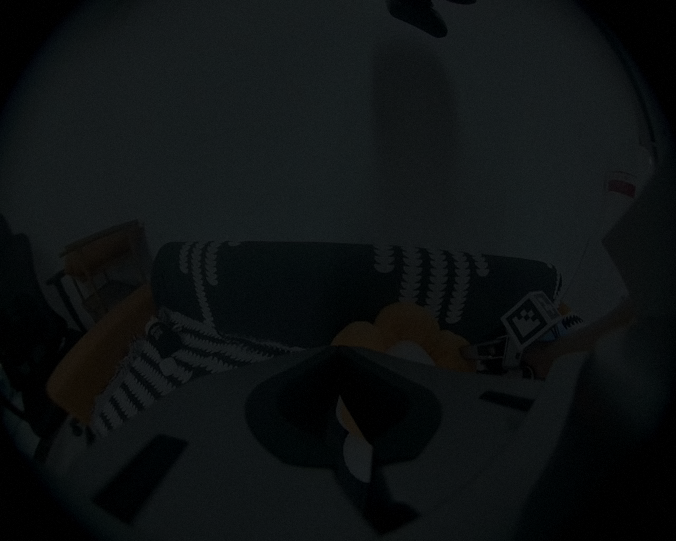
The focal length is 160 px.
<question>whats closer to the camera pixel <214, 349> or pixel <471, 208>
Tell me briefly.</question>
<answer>Pixel <471, 208> is nearer the lens.</answer>
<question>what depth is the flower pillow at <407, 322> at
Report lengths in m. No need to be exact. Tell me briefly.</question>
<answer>Roughly 0.31 m.</answer>
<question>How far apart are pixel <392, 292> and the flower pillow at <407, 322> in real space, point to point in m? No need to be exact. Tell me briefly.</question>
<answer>Just about 0.08 m.</answer>
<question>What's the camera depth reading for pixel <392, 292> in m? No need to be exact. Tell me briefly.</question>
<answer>Roughly 0.35 m from the viewpoint.</answer>
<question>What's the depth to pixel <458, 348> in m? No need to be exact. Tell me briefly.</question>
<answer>I'd say 0.28 m.</answer>
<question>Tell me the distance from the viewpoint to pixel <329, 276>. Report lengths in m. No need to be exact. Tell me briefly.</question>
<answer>Approximately 0.36 m.</answer>
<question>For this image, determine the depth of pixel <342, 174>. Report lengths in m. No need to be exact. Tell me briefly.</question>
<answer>The camera is 0.32 m from pixel <342, 174>.</answer>
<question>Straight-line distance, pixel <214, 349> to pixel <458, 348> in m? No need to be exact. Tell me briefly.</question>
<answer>Straight line: 0.65 m.</answer>
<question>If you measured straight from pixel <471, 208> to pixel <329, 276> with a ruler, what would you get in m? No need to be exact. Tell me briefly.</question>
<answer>approx 0.39 m</answer>
